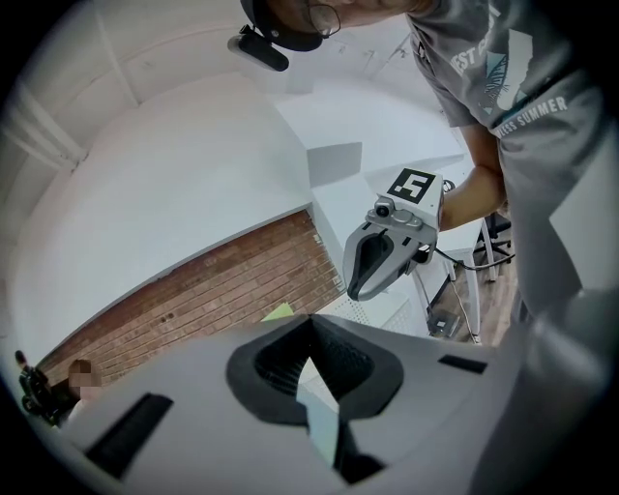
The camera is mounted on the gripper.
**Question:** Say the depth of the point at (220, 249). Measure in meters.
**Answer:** 0.742 m

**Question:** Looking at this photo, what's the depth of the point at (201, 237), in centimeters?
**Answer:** 61.6 cm

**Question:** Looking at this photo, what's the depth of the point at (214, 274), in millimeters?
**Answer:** 716 mm

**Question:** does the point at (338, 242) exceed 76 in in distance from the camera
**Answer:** no

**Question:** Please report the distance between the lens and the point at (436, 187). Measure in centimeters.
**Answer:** 14.7 cm

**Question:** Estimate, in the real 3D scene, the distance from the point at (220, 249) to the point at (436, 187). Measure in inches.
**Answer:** 35.4 in

